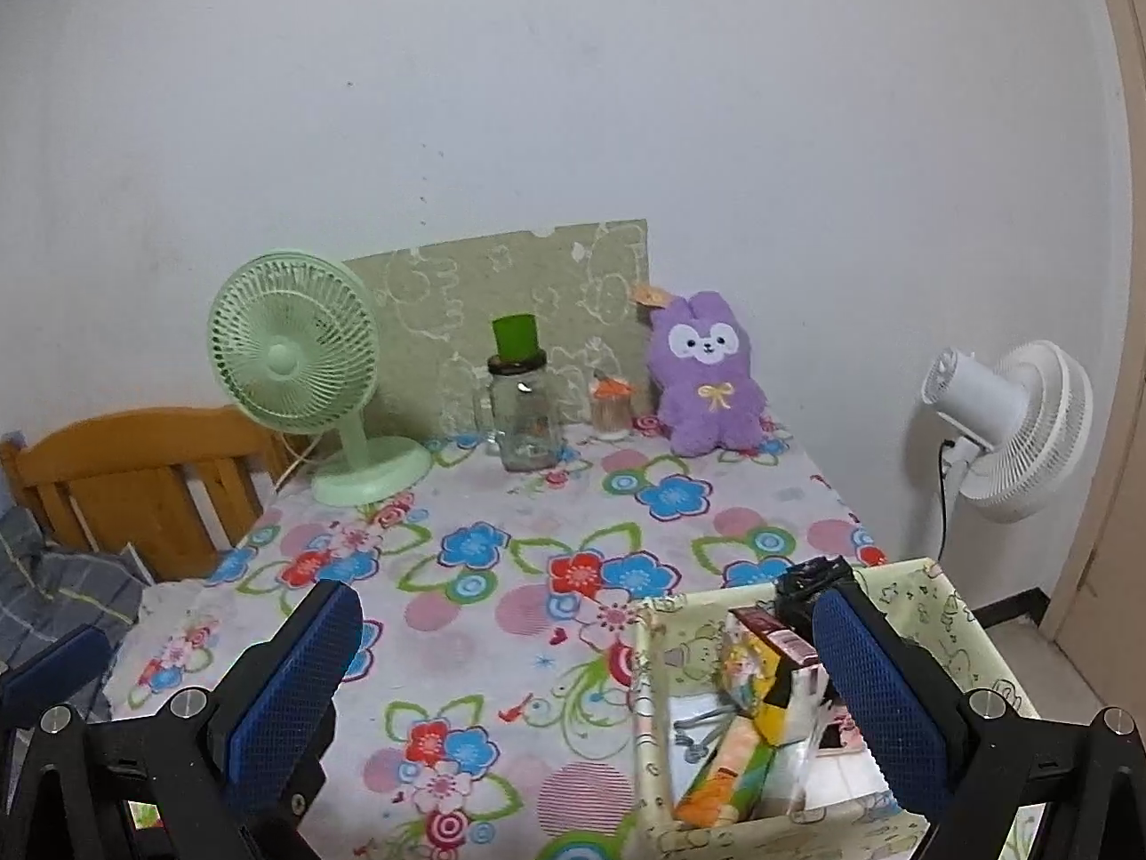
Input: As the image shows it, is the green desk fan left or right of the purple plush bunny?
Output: left
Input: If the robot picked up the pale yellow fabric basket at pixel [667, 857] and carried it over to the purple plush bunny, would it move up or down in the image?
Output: up
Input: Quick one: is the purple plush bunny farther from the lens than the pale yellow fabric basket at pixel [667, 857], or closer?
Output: farther
